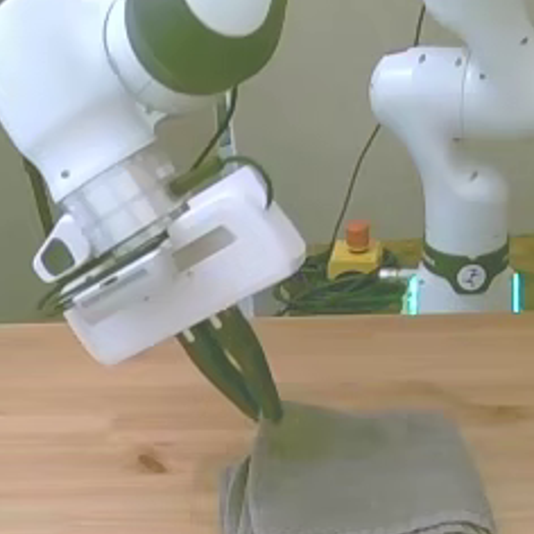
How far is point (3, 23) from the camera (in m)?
0.574
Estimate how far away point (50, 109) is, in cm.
58.7
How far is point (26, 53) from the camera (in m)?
0.577
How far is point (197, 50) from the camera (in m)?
0.553
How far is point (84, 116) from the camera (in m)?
0.594
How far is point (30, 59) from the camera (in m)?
0.578
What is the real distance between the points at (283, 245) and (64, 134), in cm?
16.4
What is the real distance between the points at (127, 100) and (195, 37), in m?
0.100
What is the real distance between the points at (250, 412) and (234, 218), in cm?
16.3
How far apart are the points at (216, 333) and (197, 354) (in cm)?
2.6
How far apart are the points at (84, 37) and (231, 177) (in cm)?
13.6
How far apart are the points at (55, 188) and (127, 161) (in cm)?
5.6
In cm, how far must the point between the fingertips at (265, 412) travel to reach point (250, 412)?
1.5
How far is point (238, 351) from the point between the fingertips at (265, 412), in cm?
6.2
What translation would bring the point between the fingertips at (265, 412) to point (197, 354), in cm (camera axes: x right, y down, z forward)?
-5.1, -4.6, -2.3
